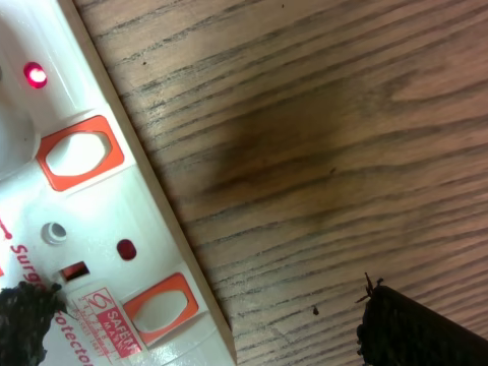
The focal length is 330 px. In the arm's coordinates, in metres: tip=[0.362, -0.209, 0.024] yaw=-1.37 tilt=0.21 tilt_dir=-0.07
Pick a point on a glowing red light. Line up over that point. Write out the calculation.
Glowing red light: pixel (35, 74)
Going straight down, the gripper lands at: (205, 261)
Gap right in the picture ≈ -0.046 m
Gap up in the picture ≈ 0.063 m
Picture right, in the arm's axes = (cos(yaw), sin(yaw)) = (cos(-1.37), sin(-1.37)) = (0.199, -0.980)
Picture up, in the arm's axes = (-sin(yaw), cos(yaw)) = (0.980, 0.199)
Move = gap right × picture right + gap up × picture up = -0.046 × (0.199, -0.980) + 0.063 × (0.980, 0.199) = (0.053, 0.058) m
Goal = tip + move = (0.362, -0.209) + (0.053, 0.058) = (0.415, -0.151) m
Length of the move = √(0.053² + 0.058²) = 0.079 m
Lined up before moving (within 0.02 m)? 0.079 ≥ 0.02, so no
